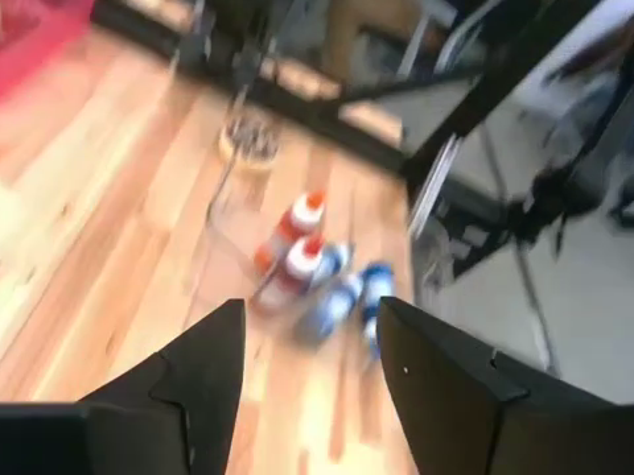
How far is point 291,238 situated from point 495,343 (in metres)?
1.910

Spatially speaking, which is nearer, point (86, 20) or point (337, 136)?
point (86, 20)

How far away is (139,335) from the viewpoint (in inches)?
14.26

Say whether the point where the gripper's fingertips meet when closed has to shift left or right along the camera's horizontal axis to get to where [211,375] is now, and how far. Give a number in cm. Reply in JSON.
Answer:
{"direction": "left", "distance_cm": 1.7}

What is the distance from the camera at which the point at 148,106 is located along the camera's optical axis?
21.36 inches

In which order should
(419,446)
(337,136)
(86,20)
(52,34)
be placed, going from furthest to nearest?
1. (337,136)
2. (86,20)
3. (52,34)
4. (419,446)

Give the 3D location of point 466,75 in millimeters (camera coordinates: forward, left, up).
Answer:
(606, -203, 221)

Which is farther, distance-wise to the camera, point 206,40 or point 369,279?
point 206,40

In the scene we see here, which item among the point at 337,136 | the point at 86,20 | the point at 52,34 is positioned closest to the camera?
the point at 52,34

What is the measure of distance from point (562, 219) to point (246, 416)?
0.660 m

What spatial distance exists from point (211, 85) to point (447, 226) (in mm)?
479

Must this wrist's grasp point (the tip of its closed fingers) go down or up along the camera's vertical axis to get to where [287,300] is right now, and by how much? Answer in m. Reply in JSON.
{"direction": "down", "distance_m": 0.042}

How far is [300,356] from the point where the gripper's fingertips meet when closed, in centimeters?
34.3

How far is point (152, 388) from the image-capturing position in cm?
5.9

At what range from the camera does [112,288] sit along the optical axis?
0.375 metres

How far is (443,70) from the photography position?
60.7 cm

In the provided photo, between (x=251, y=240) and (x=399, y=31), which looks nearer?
(x=251, y=240)

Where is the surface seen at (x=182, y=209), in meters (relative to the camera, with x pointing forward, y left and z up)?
(0.472, 0.152, 0.032)

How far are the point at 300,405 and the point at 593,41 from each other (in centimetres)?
436.0

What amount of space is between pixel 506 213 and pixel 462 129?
235 millimetres

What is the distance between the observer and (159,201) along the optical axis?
0.461 metres

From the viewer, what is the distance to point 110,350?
343 mm

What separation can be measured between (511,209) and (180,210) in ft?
2.048

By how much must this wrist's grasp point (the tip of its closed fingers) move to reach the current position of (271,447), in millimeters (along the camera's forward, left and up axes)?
(256, 40, -163)

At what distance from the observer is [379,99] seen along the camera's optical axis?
0.642 m

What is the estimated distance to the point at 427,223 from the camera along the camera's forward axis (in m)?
0.681

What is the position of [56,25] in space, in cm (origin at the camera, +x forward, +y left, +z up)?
(47.3, 30.6, 24.9)
